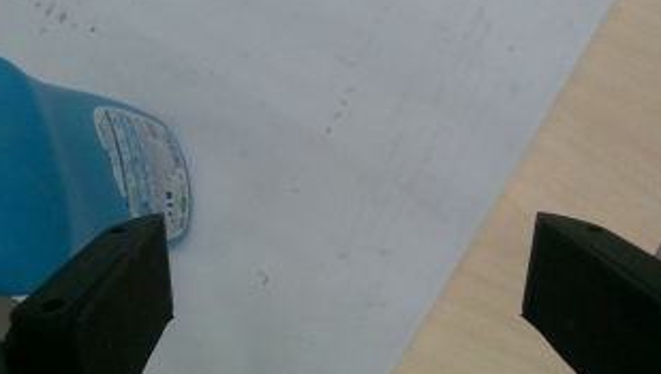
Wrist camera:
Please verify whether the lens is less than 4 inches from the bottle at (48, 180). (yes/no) No.
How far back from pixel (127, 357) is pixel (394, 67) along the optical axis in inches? It's 9.2 inches deeper.
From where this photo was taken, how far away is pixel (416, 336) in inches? That's 12.7 inches.
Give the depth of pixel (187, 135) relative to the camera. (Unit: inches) It's about 12.1 inches away.
